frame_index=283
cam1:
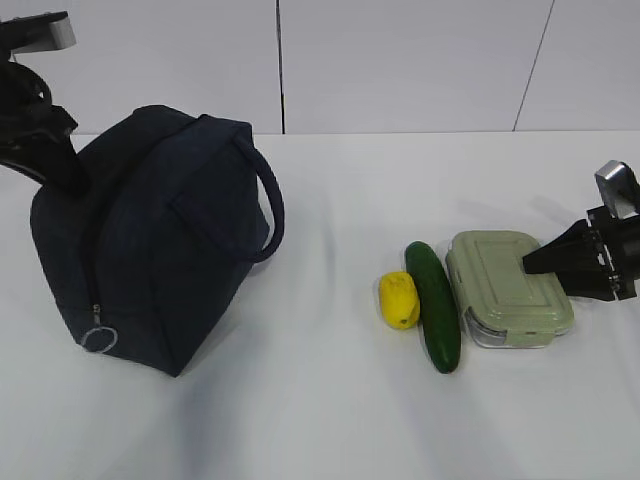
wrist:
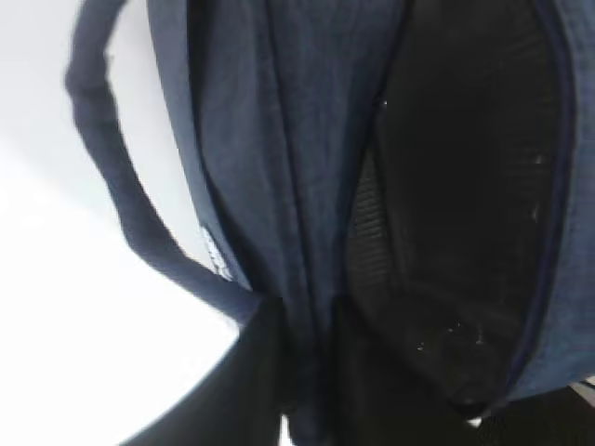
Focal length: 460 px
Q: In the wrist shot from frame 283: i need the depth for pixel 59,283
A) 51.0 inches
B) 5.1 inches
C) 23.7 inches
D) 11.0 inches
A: D
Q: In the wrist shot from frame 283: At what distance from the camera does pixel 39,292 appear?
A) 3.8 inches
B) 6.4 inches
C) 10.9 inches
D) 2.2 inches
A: C
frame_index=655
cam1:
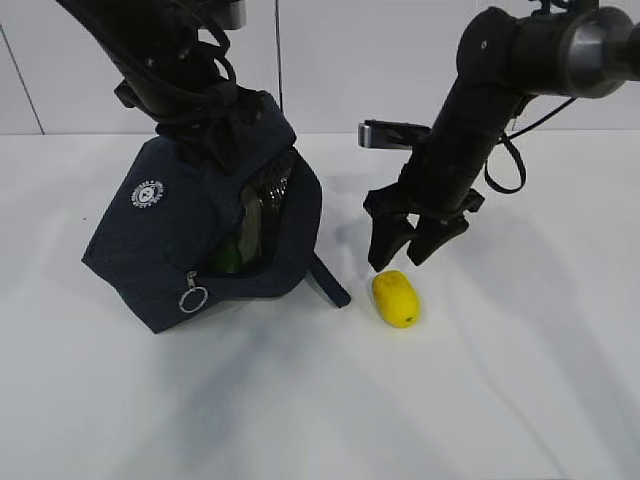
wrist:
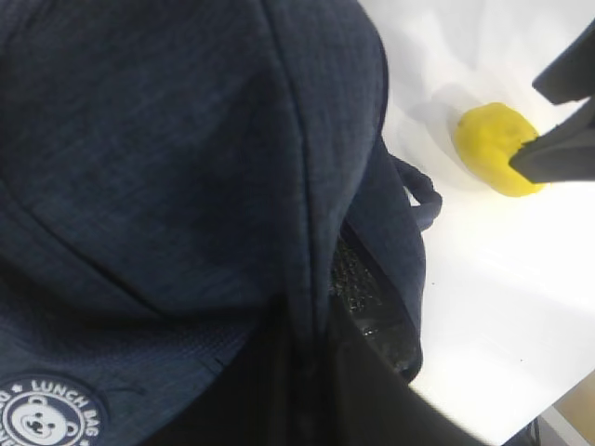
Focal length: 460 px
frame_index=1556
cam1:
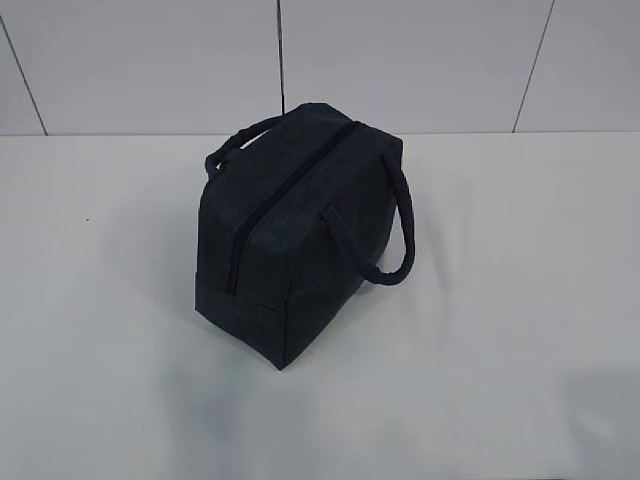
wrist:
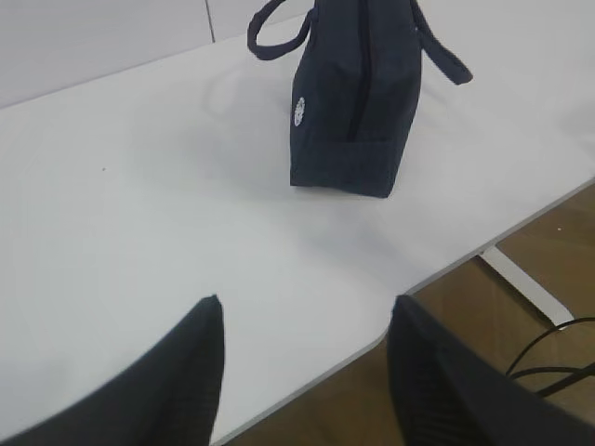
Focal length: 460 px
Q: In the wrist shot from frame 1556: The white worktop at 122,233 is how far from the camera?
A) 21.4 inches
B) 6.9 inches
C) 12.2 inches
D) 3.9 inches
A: A
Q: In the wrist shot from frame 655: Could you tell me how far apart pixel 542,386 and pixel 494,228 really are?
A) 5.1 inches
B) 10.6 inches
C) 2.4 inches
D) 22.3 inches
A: A
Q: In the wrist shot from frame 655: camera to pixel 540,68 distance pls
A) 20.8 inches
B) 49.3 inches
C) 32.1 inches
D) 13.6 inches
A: D
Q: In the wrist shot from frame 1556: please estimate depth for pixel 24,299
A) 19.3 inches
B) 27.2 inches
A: A
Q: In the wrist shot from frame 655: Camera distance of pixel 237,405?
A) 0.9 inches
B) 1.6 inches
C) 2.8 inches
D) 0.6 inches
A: C
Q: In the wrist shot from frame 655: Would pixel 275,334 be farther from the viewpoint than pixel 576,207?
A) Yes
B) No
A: B
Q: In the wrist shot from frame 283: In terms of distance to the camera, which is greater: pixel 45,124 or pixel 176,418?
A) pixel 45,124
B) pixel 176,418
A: A
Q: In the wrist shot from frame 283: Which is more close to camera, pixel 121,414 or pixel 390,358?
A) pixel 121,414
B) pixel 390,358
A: B
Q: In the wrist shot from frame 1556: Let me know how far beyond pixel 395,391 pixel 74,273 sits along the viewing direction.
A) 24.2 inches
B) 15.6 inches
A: B
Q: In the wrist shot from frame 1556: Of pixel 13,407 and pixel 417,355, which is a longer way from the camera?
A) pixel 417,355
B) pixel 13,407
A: B
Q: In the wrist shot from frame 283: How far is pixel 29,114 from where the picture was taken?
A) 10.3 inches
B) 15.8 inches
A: A
